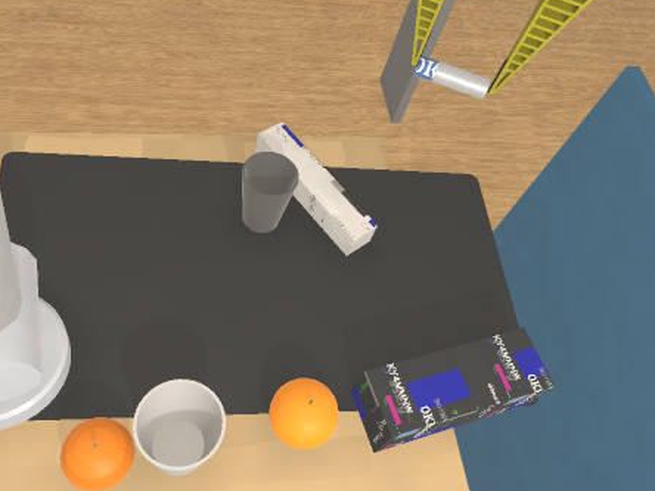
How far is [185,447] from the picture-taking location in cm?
63.7

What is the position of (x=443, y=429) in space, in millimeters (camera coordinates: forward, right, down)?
(701, 126, 201)

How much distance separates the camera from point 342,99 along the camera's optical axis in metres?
2.286

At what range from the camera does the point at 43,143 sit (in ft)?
2.598

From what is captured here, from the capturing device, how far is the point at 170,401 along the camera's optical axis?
2.014ft

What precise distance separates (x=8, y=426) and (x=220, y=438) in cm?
21.6

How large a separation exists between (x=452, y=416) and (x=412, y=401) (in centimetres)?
4.3

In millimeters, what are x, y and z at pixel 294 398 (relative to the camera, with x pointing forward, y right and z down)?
(626, -33, 151)

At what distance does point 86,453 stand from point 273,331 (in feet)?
0.794

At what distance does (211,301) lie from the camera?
2.392ft

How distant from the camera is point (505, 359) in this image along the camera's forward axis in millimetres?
698

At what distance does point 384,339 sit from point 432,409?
123 mm

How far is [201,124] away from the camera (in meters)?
2.087

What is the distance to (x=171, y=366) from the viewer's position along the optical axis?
26.76 inches

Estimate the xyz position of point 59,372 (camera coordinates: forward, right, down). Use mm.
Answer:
(619, -264, 125)

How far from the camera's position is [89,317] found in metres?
0.687

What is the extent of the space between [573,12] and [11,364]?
487 millimetres
